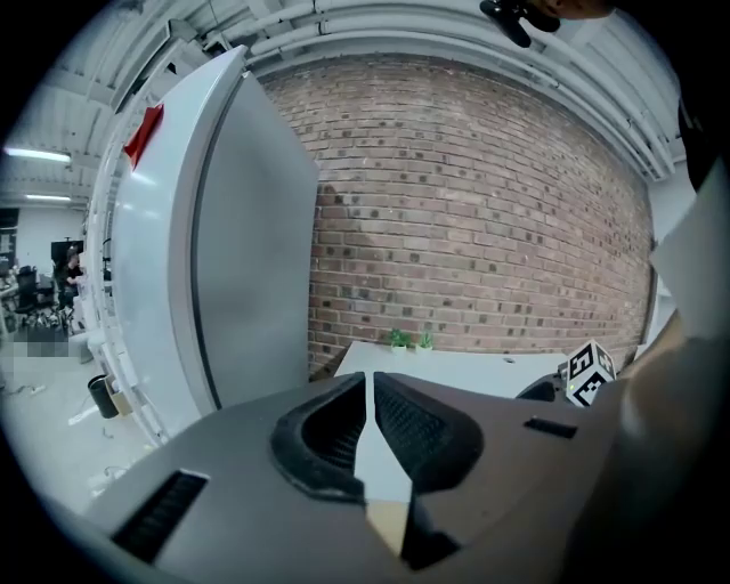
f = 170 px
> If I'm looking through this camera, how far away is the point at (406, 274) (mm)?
700
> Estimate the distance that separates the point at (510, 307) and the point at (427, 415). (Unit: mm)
881
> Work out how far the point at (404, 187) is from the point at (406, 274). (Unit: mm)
369
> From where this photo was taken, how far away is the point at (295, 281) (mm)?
569
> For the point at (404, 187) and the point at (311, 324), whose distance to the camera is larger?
point at (311, 324)
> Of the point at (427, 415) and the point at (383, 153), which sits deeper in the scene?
point at (383, 153)
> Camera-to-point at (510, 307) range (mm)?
659
